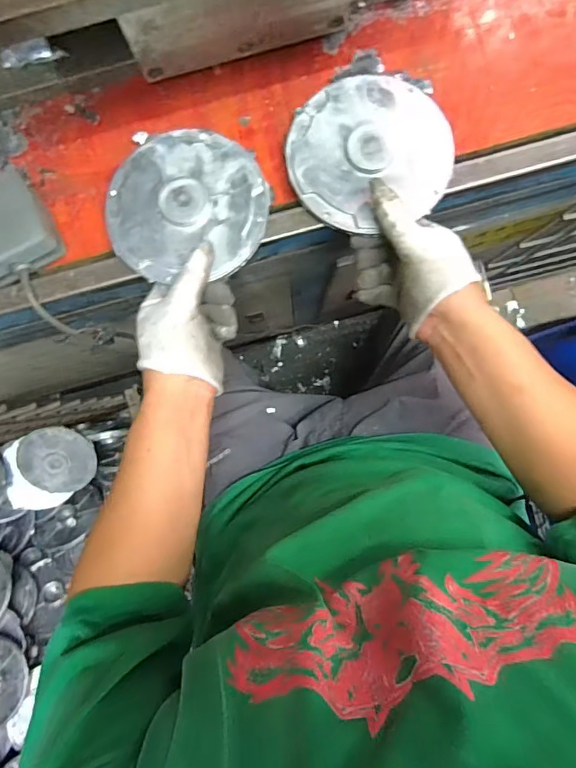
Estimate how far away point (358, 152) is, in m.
0.40
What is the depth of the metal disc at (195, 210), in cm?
41.1
